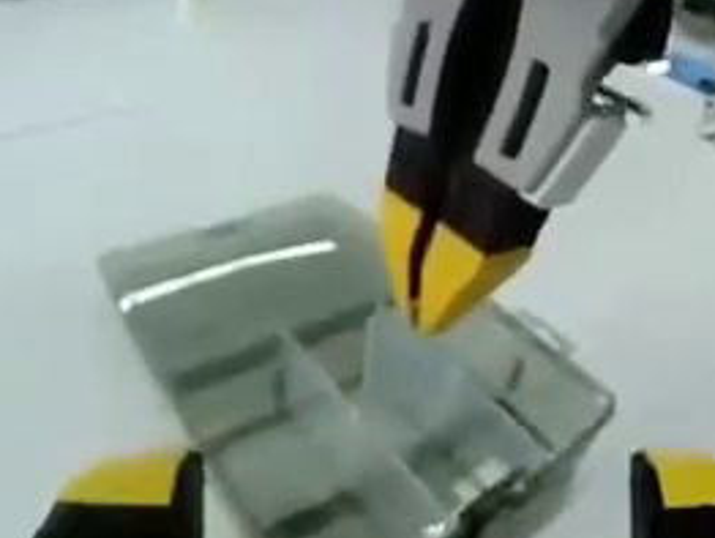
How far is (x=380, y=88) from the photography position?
64.5cm

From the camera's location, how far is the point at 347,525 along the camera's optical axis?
23.5cm

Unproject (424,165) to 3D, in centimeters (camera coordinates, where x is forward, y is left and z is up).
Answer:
(17.0, -2.0, 3.1)

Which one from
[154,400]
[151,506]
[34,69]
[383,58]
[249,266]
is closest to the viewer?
[151,506]

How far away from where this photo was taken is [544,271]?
39.6cm

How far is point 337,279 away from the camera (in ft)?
1.041

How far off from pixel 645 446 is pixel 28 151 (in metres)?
0.518

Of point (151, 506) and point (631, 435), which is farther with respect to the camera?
point (631, 435)

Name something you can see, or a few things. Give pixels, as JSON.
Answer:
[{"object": "clear plastic compartment box", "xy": [331, 449]}, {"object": "thin clear divider", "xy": [418, 361]}]

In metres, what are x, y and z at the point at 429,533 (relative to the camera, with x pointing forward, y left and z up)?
(0.192, -0.024, -0.095)

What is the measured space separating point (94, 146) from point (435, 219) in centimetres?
39.9

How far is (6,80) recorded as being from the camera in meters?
0.569

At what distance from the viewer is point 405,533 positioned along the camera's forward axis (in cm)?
21.3

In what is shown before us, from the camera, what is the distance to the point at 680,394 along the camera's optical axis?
31.1cm

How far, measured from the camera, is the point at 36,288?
1.063ft

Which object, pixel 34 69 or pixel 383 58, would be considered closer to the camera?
pixel 34 69

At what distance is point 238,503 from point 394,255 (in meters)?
0.136

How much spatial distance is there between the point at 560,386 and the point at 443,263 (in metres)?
0.126
